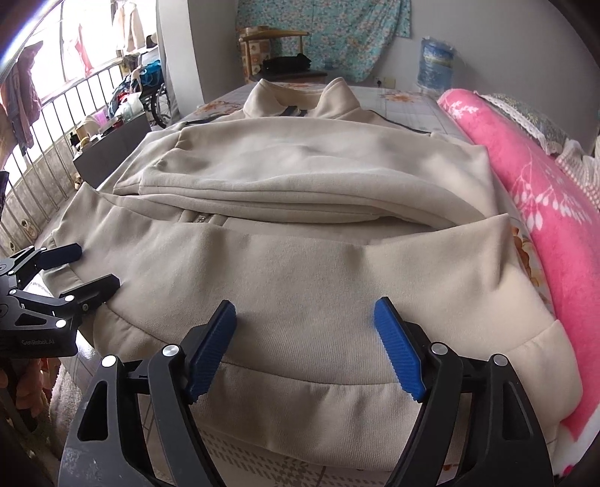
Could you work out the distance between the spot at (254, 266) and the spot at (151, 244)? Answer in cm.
around 9.1 cm
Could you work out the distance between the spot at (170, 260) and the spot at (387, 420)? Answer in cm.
around 15.7 cm
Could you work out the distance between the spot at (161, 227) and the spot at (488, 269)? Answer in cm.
around 23.3 cm
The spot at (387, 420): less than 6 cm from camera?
no
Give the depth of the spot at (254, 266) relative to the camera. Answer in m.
around 0.136 m
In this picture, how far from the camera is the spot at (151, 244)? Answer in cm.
around 15.0 cm
